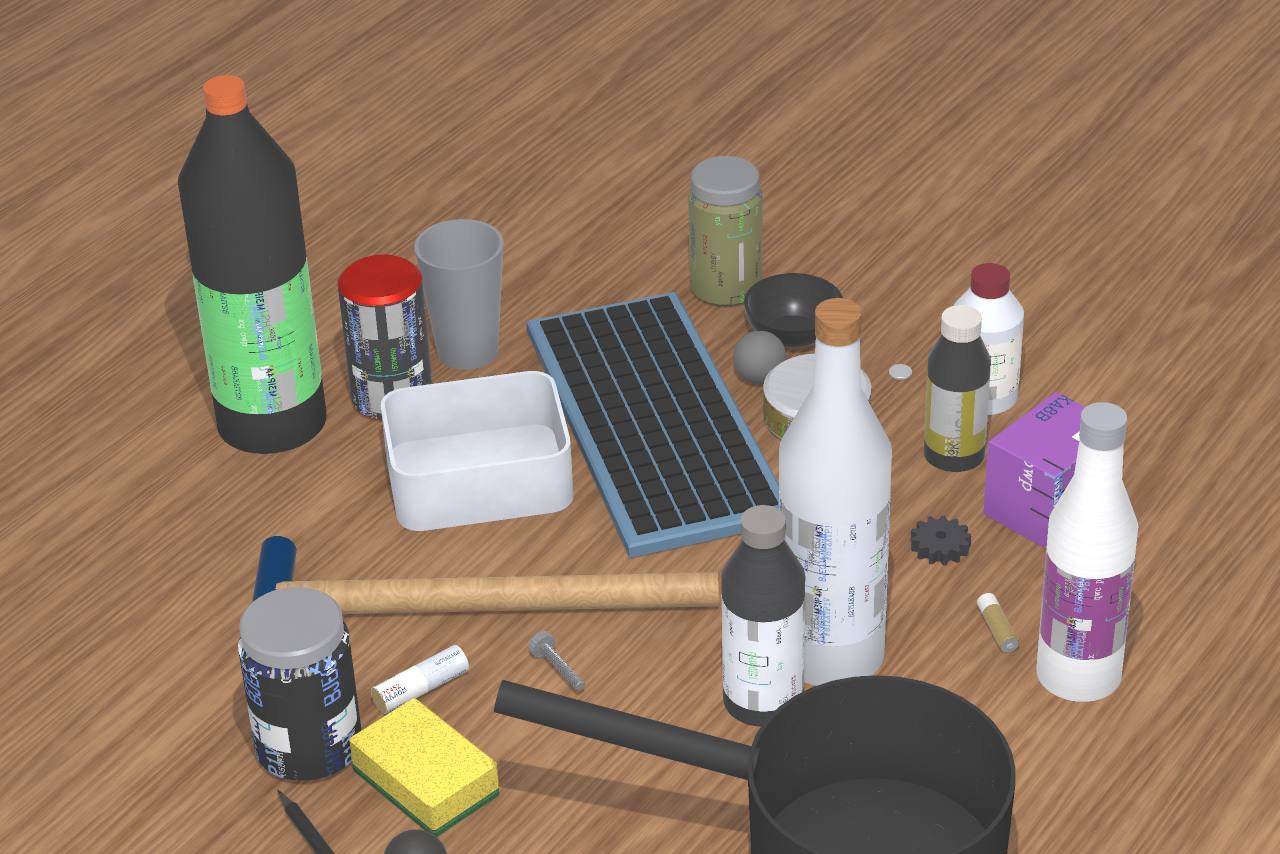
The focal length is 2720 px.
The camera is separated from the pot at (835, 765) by 1.83m.
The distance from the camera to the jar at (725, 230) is 2.23m.
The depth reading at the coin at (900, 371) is 2.20m.
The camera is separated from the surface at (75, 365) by 2.25m.
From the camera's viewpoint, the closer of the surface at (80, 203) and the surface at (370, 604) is the surface at (370, 604).
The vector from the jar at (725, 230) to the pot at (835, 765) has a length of 0.56m.
